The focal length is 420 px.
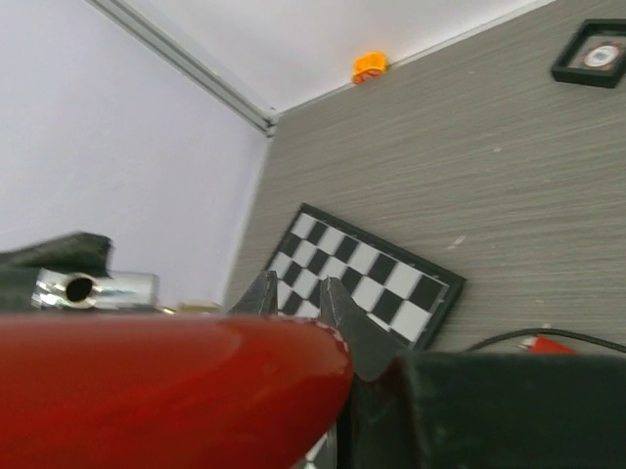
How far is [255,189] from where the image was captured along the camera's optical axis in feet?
2.755

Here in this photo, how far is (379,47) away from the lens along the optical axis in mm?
705

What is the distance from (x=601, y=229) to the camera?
0.394m

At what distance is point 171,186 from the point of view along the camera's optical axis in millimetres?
788

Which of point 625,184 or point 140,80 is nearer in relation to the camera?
point 625,184

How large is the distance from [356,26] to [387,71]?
88 millimetres

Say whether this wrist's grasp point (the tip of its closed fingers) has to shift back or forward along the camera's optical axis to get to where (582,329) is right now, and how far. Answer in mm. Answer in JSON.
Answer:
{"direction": "forward", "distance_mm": 221}

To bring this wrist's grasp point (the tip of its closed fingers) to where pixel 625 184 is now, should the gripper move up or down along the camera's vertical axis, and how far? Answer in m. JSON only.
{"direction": "up", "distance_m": 0.064}

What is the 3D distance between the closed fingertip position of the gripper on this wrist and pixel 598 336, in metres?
0.334

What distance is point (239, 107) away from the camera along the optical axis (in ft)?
2.976

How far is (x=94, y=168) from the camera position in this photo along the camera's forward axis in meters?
0.690

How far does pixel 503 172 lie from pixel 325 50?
40.5 centimetres

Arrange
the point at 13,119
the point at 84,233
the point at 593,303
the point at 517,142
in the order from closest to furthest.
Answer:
1. the point at 84,233
2. the point at 593,303
3. the point at 517,142
4. the point at 13,119

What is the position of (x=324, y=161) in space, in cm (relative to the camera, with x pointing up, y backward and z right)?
(12.4, -72.2, 1.9)

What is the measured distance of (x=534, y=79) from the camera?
510mm

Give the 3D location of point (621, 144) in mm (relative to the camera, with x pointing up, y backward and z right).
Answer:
(88, -412, 301)

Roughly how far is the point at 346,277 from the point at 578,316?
0.263 m

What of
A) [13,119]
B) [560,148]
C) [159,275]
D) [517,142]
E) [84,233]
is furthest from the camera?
[159,275]

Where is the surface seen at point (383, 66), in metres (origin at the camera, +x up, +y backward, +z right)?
(0.280, -0.707, 0.118)

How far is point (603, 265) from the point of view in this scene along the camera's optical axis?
38.1 centimetres

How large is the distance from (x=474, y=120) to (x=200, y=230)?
1.733 ft

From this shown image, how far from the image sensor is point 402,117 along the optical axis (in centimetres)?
63.7

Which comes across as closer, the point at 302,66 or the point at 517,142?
the point at 517,142

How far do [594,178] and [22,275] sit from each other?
0.471 m

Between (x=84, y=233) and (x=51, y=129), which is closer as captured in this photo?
(x=84, y=233)

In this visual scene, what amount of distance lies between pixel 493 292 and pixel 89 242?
393 mm

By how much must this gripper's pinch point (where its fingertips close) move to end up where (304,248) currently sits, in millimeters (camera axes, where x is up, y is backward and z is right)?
(-4, -482, -8)
